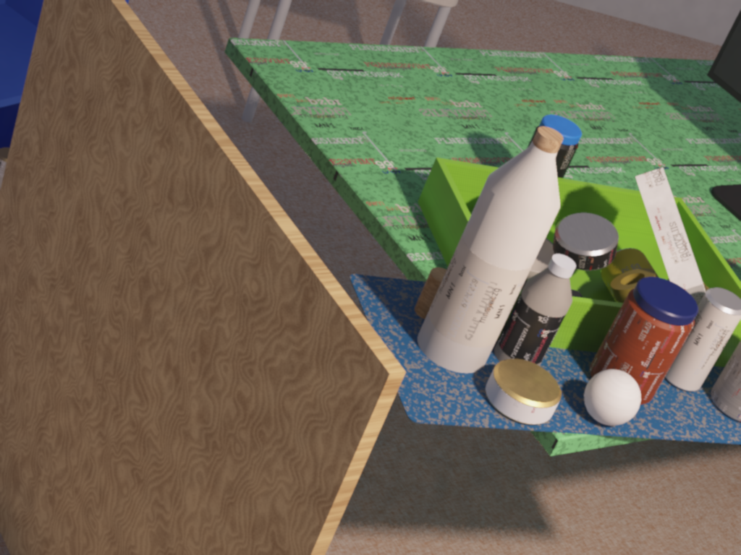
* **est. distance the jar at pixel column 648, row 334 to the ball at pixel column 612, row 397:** 9 centimeters.
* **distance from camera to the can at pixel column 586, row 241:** 194 centimeters.
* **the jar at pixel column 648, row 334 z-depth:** 174 centimeters.
